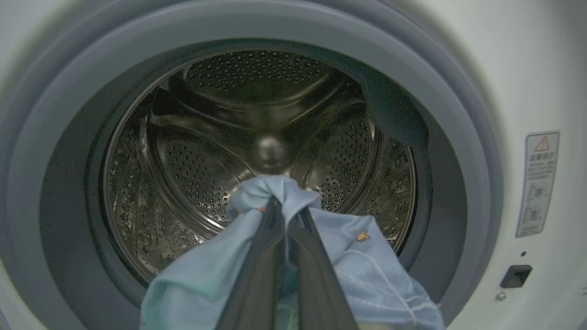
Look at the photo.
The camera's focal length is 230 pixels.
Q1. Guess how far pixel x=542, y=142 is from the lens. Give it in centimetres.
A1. 12.0 centimetres

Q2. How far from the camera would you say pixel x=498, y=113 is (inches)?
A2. 4.6 inches

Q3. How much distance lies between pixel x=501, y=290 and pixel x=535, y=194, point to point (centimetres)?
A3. 8.0 centimetres

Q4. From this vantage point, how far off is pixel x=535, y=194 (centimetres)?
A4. 13.2 centimetres

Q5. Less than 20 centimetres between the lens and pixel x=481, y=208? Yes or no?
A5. yes

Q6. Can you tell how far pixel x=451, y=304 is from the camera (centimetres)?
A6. 16.3 centimetres

